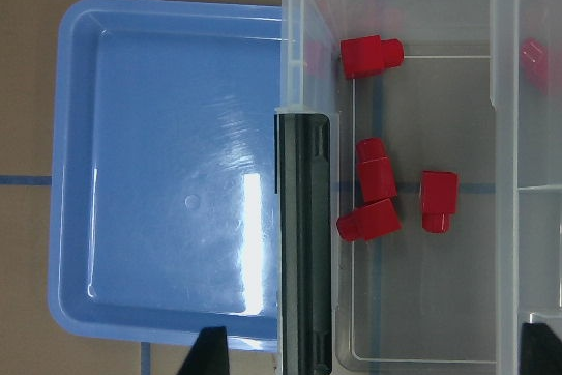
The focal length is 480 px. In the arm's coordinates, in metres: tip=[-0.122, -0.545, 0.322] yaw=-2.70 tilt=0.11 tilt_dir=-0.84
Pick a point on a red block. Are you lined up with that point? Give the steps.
Red block: at (438, 184)
Going straight down, the gripper lands at: (360, 224)
Gap right in the image ~ 0.072 m
Gap up in the image ~ 0.035 m
Image right, in the arm's axes = (cos(yaw), sin(yaw)) = (cos(-2.70), sin(-2.70)) = (-0.904, -0.427)
Image up, in the arm's axes = (-sin(yaw), cos(yaw)) = (0.427, -0.904)
Move = gap right * image right + gap up * image up = 0.072 * (-0.904, -0.427) + 0.035 * (0.427, -0.904) = (-0.050, -0.062) m
Goal = tip + move = (-0.122, -0.545) + (-0.050, -0.062) = (-0.172, -0.607) m
Length of the move = sqrt((-0.050)**2 + (-0.062)**2) = 0.080 m
Lined up (within 0.02 m)? 0.080 >= 0.02, so no
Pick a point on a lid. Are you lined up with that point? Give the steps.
Lid: at (164, 247)
Going straight down, the gripper lands at: (360, 224)
Gap right in the image ~ -0.202 m
Gap up in the image ~ -0.025 m
Image right, in the arm's axes = (cos(yaw), sin(yaw)) = (cos(-2.70), sin(-2.70)) = (-0.904, -0.427)
Image up, in the arm's axes = (-sin(yaw), cos(yaw)) = (0.427, -0.904)
Move = gap right * image right + gap up * image up = -0.202 * (-0.904, -0.427) + (-0.025) * (0.427, -0.904) = (0.172, 0.109) m
Goal = tip + move = (-0.122, -0.545) + (0.172, 0.109) = (0.050, -0.436) m
Length of the move = sqrt(0.172**2 + 0.109**2) = 0.204 m
Lined up (within 0.02 m)? 0.204 >= 0.02, so no
